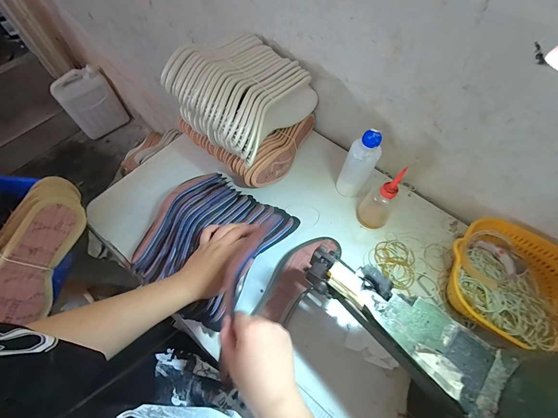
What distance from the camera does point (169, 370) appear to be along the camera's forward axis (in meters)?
0.379

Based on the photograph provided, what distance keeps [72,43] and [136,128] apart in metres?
0.485

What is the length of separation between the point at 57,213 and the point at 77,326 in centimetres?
23.3

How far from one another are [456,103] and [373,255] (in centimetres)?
30.4

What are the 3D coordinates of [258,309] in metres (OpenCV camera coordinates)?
(-0.037, 0.180, 0.497)

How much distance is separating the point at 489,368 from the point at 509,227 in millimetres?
312

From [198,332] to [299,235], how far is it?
260 mm

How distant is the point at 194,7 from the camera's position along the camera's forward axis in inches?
26.99

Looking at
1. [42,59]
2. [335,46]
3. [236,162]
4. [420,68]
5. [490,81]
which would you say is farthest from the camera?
[42,59]

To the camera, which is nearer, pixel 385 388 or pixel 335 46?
pixel 385 388

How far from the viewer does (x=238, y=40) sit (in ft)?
1.925

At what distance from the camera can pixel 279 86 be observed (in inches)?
20.52

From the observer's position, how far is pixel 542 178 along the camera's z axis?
1.463 ft

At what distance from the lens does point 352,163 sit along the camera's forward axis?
516 millimetres

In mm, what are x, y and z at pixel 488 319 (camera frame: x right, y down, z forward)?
(341, 180, 451)

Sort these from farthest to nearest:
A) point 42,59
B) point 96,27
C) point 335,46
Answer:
1. point 42,59
2. point 96,27
3. point 335,46

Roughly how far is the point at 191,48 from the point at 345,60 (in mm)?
289

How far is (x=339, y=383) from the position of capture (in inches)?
18.07

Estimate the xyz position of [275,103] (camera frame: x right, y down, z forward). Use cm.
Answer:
(-0.6, -19.9, 52.4)

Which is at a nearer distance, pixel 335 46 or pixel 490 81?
pixel 490 81

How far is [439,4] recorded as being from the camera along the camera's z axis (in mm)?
368

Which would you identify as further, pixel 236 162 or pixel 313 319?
pixel 236 162

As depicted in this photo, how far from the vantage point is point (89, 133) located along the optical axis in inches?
61.06
